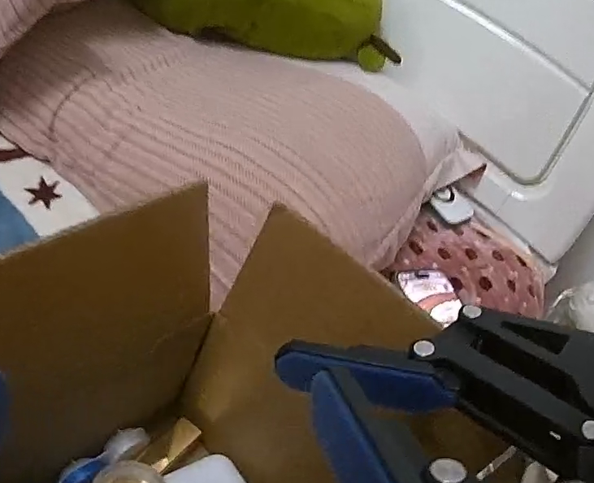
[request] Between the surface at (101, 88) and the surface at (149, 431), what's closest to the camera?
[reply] The surface at (149, 431).
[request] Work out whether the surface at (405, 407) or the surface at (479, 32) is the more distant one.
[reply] The surface at (479, 32).
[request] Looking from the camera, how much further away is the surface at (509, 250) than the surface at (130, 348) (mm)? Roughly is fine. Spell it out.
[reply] Three hundred ninety millimetres.
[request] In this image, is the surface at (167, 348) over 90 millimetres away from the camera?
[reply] Yes.
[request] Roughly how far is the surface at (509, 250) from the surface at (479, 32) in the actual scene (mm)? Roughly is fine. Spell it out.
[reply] Two hundred seventy-six millimetres.
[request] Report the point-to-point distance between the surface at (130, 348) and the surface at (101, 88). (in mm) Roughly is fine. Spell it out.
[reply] Three hundred sixteen millimetres.
